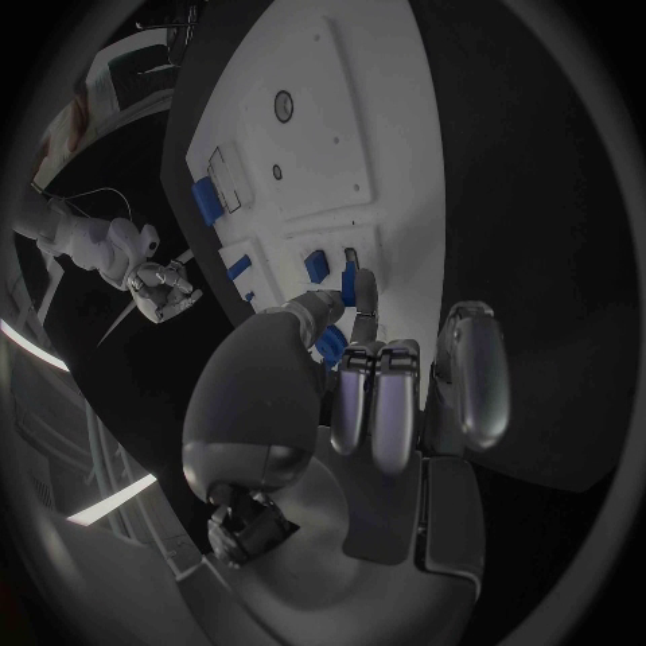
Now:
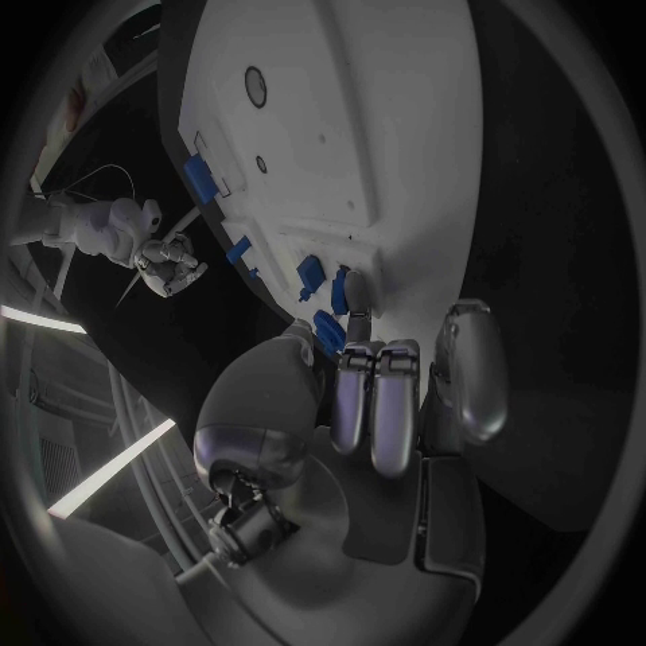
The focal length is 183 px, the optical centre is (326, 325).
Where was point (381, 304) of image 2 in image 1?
[382, 282]
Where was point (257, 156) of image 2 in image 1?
[274, 165]
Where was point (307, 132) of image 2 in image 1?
[324, 137]
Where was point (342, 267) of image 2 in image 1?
[347, 251]
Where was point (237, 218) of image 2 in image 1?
[237, 241]
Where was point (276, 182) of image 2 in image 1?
[290, 185]
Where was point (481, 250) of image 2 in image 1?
[453, 199]
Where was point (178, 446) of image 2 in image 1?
[158, 507]
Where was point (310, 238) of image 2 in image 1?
[317, 233]
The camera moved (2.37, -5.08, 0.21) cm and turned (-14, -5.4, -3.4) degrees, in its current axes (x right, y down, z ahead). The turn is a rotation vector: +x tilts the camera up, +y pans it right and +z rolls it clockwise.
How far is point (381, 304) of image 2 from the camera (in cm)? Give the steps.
In image 1: (382, 282)
Lens distortion: too large to triangulate
Depth by eye: about 13.1 cm
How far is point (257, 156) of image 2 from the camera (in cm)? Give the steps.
In image 1: (274, 165)
Lens distortion: too large to triangulate
Depth by eye: about 11.0 cm
